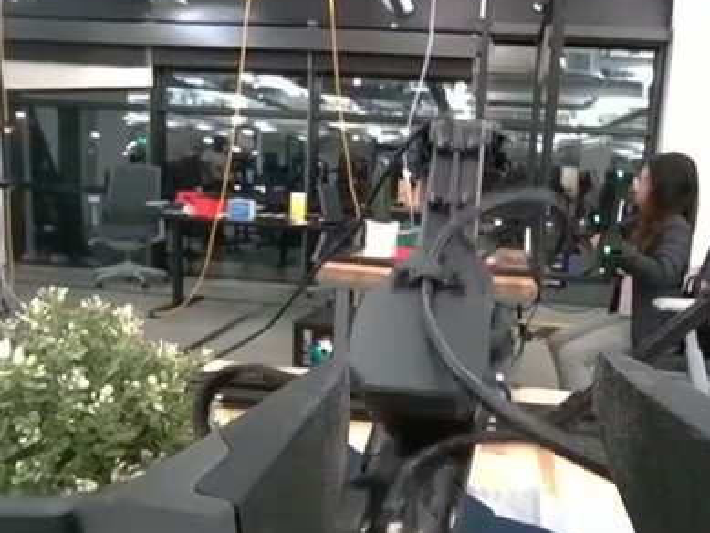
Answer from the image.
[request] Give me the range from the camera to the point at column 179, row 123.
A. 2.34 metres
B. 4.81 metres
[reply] B
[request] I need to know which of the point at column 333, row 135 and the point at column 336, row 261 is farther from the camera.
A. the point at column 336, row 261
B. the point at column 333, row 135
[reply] B
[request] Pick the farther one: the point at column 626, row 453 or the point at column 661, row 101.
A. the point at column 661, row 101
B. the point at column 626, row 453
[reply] A
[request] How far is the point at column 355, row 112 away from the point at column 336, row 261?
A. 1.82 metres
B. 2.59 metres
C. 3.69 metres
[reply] B
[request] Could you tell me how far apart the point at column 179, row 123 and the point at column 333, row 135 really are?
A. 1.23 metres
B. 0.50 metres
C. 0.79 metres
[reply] A
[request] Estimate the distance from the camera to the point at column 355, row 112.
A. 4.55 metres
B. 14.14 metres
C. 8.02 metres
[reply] A
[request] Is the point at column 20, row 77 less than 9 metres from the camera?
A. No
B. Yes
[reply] B
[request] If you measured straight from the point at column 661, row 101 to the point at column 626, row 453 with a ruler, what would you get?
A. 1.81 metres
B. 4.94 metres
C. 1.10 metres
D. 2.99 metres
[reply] B
